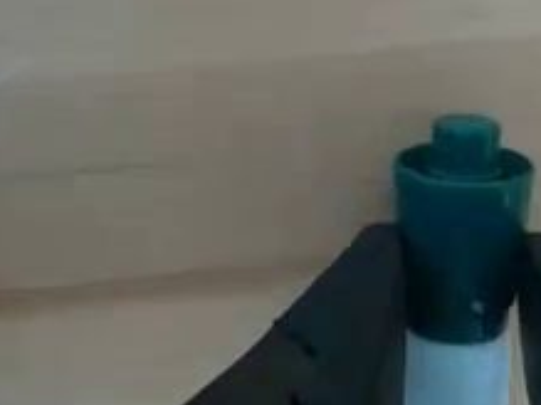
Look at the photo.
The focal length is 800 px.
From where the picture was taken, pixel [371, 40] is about 9.3 cm away.
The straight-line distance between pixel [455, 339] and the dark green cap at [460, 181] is 2.0 cm.
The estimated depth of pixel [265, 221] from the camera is 10.2 cm.
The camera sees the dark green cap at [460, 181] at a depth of 8.9 cm.
